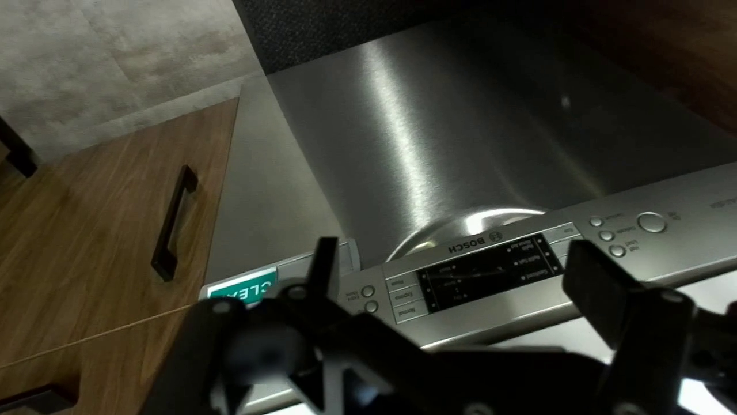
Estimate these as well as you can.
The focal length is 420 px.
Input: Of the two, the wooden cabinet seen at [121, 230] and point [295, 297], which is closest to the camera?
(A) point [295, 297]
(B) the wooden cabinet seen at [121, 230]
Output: A
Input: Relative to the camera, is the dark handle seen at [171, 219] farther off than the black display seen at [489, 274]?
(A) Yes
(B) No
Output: A
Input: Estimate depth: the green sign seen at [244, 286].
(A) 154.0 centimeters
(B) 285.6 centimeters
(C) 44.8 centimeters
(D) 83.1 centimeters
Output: C
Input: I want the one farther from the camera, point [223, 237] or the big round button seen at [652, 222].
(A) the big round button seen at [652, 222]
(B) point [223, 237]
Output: B
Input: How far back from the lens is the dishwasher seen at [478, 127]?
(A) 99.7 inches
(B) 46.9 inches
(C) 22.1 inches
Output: C
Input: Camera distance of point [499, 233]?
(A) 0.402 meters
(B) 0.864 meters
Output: A
